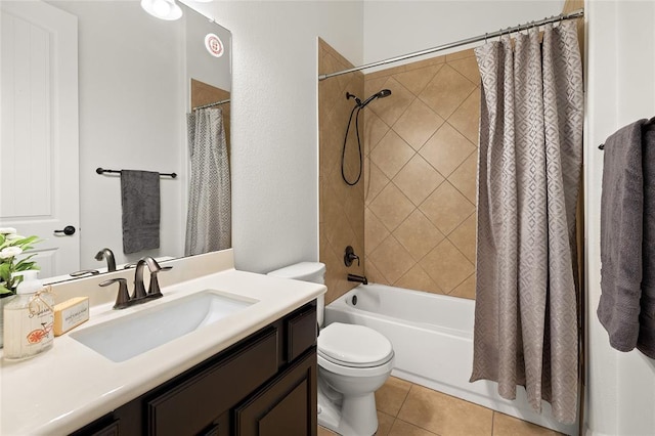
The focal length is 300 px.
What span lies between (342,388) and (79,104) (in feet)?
5.01

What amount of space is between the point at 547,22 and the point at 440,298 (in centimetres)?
181

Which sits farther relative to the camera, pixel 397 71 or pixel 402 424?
pixel 397 71

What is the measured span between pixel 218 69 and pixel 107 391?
1.30 metres

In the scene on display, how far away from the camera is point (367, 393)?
4.76ft

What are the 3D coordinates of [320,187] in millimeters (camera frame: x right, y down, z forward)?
(-46, -210, 2088)

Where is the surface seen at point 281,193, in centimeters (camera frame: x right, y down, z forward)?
(-27, -14, 176)

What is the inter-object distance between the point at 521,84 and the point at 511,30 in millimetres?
280

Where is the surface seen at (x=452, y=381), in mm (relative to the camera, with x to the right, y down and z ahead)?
(739, 962, 1771)

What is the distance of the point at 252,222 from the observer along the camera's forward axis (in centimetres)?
156

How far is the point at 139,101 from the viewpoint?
3.51 feet

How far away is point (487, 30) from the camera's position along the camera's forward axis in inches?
87.5

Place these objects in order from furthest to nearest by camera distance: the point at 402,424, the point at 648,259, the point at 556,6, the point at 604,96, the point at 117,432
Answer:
1. the point at 556,6
2. the point at 402,424
3. the point at 604,96
4. the point at 648,259
5. the point at 117,432

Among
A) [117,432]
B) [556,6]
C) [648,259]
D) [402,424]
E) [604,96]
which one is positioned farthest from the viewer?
[556,6]

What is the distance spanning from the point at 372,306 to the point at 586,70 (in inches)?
79.8

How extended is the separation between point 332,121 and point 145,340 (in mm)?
1818

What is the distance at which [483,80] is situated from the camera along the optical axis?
159 centimetres

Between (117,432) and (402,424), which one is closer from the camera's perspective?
(117,432)

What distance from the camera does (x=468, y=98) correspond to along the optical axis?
2240 mm

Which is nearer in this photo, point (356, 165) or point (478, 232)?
point (478, 232)

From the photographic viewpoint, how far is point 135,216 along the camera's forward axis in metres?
1.07

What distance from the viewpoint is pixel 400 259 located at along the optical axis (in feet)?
8.35

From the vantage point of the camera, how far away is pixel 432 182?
7.85 feet
